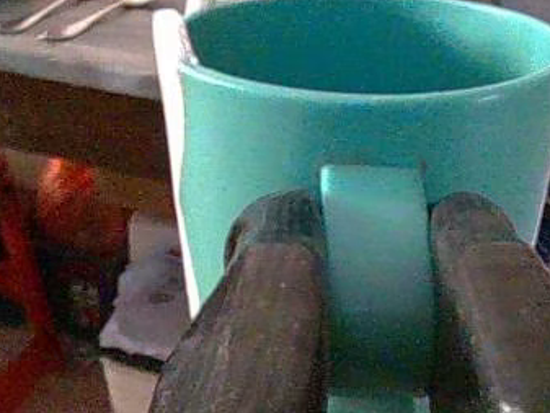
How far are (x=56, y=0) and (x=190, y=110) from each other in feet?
1.70

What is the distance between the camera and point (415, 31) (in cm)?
16.6

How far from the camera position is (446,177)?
100 mm

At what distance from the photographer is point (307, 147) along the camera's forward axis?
0.10 meters

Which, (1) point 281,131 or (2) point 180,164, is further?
(2) point 180,164

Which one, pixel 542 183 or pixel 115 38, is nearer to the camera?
pixel 542 183

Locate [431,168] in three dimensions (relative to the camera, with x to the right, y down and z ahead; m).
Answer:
(0.023, -0.006, 0.098)

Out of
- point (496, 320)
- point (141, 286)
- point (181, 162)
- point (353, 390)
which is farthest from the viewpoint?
point (141, 286)

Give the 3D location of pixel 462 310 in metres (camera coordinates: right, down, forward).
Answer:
(0.020, 0.011, 0.069)

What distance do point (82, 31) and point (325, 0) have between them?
1.258ft

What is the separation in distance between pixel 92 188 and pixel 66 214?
0.238ft

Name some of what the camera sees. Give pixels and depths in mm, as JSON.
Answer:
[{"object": "teal mug", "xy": [368, 139], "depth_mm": 94}]

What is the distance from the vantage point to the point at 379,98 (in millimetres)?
92

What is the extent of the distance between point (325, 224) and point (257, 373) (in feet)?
0.10

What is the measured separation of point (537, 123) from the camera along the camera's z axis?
10.8cm

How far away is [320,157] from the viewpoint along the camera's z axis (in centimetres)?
9.7

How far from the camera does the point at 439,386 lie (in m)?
0.08

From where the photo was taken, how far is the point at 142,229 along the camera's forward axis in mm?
1078
